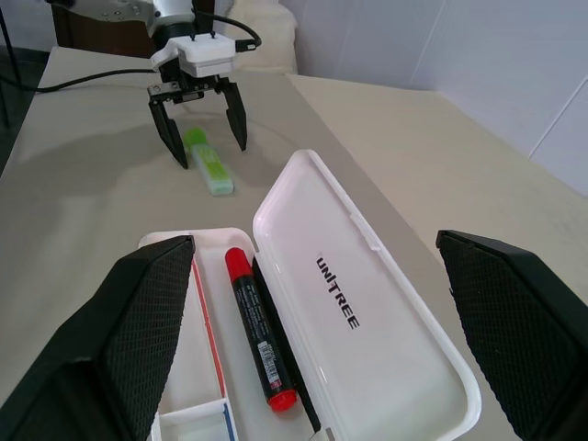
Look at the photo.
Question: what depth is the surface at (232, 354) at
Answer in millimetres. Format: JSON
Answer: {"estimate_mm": 248}

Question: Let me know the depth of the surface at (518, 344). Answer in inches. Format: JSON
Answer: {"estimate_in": 2.7}

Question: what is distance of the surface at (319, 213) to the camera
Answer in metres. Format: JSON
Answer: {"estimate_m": 0.237}

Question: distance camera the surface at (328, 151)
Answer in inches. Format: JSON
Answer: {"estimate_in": 20.4}

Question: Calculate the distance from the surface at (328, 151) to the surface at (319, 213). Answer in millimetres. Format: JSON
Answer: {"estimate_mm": 298}

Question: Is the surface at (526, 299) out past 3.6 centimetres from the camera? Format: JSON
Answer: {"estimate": true}

